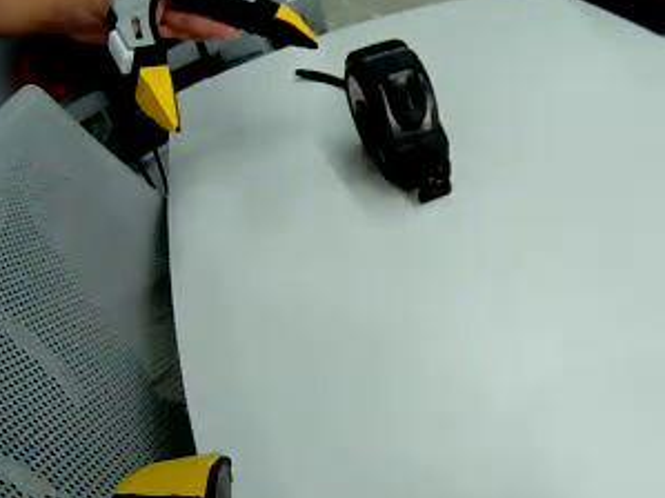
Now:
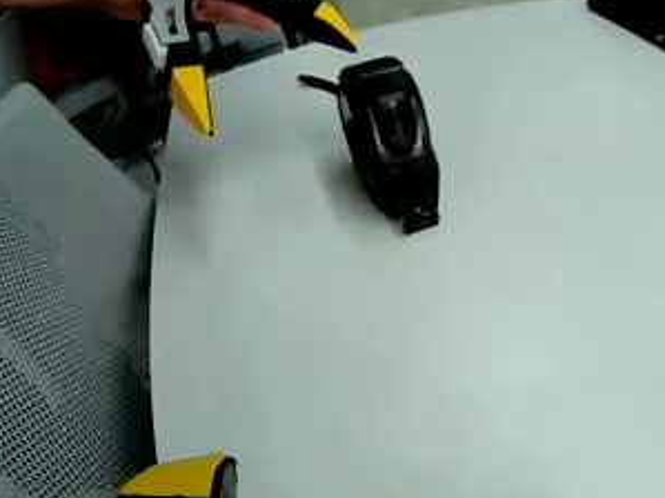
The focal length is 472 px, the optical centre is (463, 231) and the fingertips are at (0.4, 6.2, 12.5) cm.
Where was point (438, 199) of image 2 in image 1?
[450, 169]
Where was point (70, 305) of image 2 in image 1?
[88, 298]
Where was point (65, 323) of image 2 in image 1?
[84, 316]
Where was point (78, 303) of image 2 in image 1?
[97, 296]
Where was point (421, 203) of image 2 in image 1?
[434, 173]
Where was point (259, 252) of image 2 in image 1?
[270, 235]
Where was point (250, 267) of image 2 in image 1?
[260, 252]
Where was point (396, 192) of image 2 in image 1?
[408, 166]
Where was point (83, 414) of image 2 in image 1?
[106, 407]
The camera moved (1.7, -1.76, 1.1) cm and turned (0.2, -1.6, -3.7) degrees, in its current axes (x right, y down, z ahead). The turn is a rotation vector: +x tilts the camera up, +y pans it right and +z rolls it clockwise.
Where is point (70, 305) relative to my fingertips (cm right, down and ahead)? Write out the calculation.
Same point in image 1: (88, 298)
Lens distortion: too large to triangulate
Depth by eye ~ 20.9 cm
Right of the camera ~ -23.7 cm
Down from the camera ~ 4.5 cm
From the fingertips = (right, down, depth) - fingertips = (-23.7, 4.5, 20.9) - (0.4, 6.2, 12.5) = (-24.1, -1.7, 8.4) cm
If I closed now, would that point be between the fingertips? no
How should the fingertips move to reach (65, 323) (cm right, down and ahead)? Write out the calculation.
Same point in image 1: (84, 316)
Lens distortion: too large to triangulate
Depth by eye ~ 19.9 cm
Right of the camera ~ -23.2 cm
Down from the camera ~ 5.4 cm
From the fingertips = (right, down, depth) - fingertips = (-23.2, 5.4, 19.9) - (0.4, 6.2, 12.5) = (-23.6, -0.8, 7.4) cm
If I closed now, would that point be between the fingertips? no
